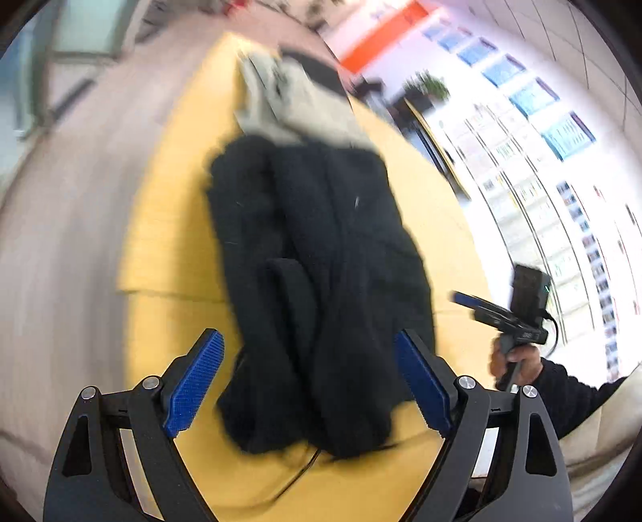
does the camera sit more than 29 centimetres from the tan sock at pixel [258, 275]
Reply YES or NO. This photo doesn't show any tan sock.
